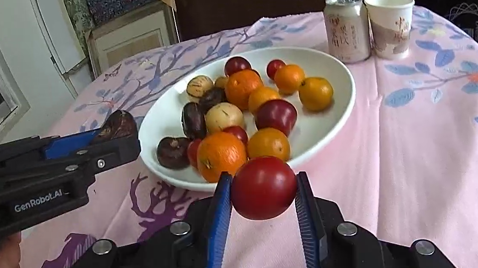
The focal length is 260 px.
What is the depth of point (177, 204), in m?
0.235
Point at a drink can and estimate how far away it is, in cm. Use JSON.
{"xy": [346, 18], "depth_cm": 32.4}
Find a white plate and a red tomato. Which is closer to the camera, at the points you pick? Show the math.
White plate: pixel (313, 129), depth ≈ 26.3 cm
Red tomato: pixel (263, 185), depth ≈ 10.8 cm
Comparison: 10.8 < 26.3
Closer: red tomato
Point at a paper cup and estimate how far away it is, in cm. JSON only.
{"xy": [389, 11], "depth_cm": 29.3}
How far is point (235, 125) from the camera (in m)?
0.260
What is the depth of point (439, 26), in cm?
37.0
